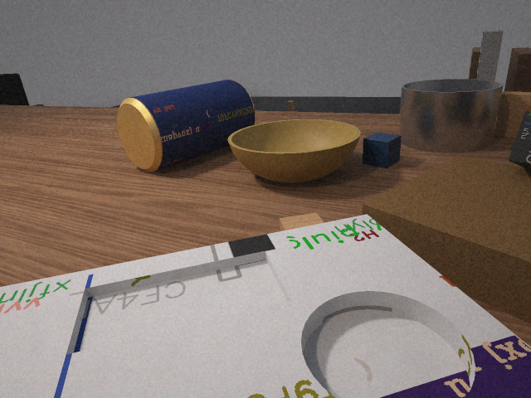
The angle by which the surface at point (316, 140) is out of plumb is 37 deg.
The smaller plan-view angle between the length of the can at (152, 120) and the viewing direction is 44 deg.
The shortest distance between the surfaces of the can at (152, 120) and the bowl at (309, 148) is 3 cm.
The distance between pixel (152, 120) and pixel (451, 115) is 25 cm.
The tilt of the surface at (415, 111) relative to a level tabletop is 89 deg.
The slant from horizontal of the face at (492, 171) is 0 deg.
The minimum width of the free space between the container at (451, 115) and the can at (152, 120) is 14 cm.
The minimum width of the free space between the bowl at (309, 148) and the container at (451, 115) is 7 cm.
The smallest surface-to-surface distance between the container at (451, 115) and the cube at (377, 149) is 4 cm.
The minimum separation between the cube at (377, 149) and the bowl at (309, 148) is 1 cm.
